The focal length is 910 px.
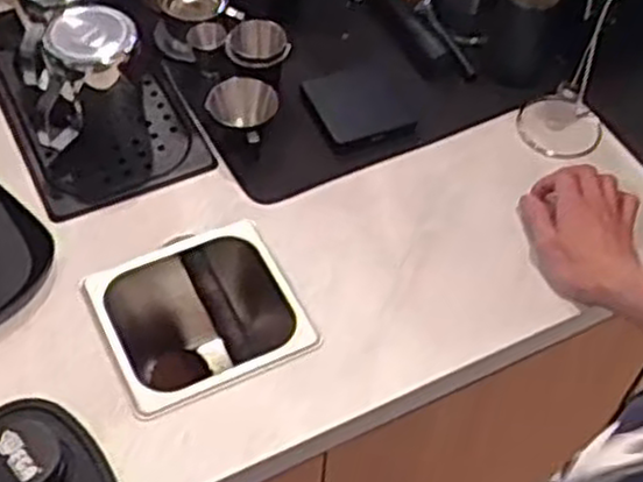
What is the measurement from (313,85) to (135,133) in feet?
0.627

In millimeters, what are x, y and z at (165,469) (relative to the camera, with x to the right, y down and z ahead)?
(-124, 182, 718)

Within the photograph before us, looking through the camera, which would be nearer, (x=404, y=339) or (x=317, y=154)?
(x=404, y=339)

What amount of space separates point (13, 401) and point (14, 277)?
0.462 ft

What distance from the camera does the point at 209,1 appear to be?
985 mm

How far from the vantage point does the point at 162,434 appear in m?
0.735

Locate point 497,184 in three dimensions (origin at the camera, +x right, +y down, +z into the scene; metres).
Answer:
(0.177, -0.056, 0.906)

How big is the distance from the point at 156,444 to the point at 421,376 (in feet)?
0.753

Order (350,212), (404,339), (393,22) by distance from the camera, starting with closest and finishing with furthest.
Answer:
(404,339), (350,212), (393,22)

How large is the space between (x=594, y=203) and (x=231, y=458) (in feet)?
1.323

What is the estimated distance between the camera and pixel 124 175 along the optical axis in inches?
35.60

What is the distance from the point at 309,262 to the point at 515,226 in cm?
21.0

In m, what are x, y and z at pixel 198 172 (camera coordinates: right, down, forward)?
(-0.123, -0.068, 0.911)

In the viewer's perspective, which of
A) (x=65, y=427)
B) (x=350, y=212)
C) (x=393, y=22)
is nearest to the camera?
(x=65, y=427)

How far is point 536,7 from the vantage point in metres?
0.917

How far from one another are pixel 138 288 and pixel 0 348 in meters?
0.161

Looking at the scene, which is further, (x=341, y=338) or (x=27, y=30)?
(x=27, y=30)

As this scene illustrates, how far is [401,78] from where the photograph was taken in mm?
981

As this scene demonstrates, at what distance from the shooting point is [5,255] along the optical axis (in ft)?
2.777

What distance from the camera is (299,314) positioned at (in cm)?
80.7

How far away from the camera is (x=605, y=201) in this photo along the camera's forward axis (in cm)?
84.3

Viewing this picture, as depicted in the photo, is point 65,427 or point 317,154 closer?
point 65,427

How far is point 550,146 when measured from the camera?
37.33 inches
